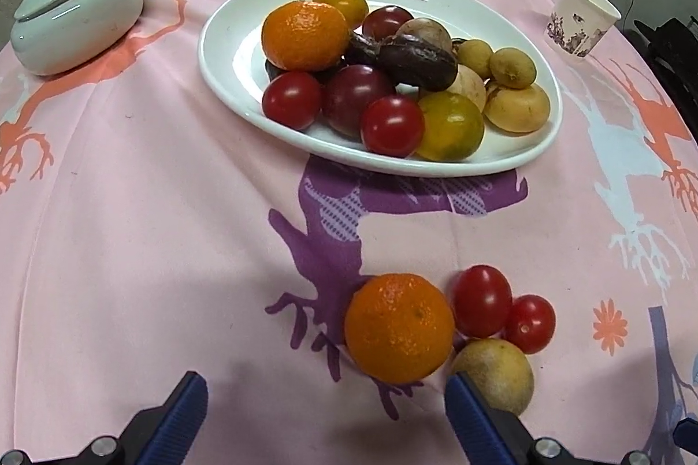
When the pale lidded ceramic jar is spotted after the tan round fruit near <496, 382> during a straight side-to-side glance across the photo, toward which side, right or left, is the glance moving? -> left
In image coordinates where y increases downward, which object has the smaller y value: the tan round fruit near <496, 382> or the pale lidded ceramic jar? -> the pale lidded ceramic jar
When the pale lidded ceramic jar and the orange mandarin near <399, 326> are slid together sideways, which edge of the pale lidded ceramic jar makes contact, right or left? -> right
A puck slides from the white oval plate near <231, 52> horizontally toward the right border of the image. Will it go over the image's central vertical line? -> yes
